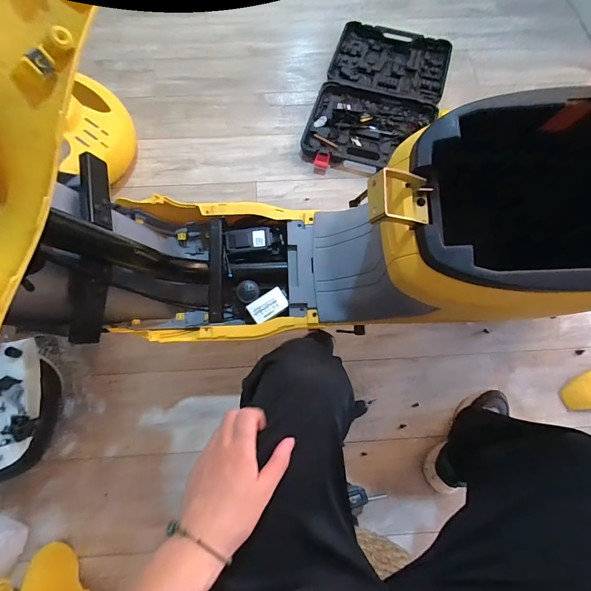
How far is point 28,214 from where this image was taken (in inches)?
10.80

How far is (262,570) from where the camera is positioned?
35.6cm

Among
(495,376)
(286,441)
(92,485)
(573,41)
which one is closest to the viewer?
(286,441)

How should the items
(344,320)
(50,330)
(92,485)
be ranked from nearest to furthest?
(50,330)
(344,320)
(92,485)

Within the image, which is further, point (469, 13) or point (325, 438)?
point (469, 13)

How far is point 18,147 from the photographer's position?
0.275m

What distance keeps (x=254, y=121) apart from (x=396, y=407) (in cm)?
104.9

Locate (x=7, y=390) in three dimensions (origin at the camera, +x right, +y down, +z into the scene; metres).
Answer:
(-0.652, 0.214, 0.778)

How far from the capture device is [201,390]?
33.63 inches

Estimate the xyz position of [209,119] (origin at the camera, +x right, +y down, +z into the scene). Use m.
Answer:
(-0.306, -0.629, 1.228)

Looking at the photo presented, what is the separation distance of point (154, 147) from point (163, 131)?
2.84 inches

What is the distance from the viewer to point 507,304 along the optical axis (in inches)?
16.79

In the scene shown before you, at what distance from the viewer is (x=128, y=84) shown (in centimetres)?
122.0

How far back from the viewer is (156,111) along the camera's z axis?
3.972ft

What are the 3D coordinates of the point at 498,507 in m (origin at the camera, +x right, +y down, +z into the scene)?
(0.286, 0.298, 0.484)

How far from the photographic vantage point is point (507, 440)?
0.494 m

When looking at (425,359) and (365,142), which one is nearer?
(425,359)

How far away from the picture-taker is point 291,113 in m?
1.205

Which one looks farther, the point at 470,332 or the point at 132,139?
the point at 132,139

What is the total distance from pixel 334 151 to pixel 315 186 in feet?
0.407

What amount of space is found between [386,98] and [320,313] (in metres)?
0.925

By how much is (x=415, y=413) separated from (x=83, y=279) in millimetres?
782

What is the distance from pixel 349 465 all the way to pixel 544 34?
1759mm
